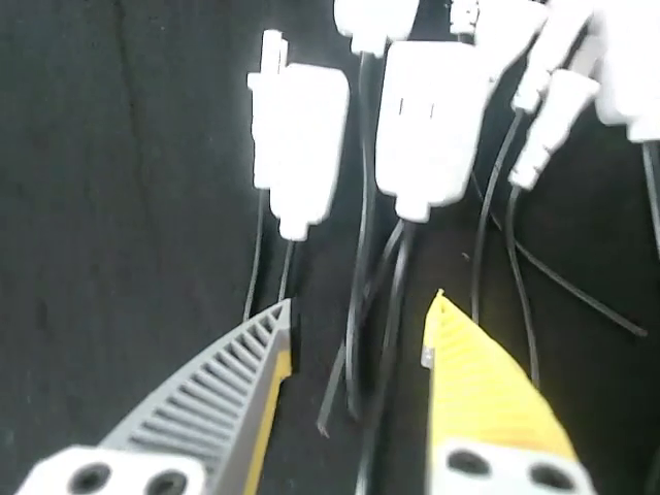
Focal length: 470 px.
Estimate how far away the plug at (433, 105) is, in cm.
15.2
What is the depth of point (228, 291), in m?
0.182
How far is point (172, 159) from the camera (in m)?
0.181
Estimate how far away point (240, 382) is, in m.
0.097
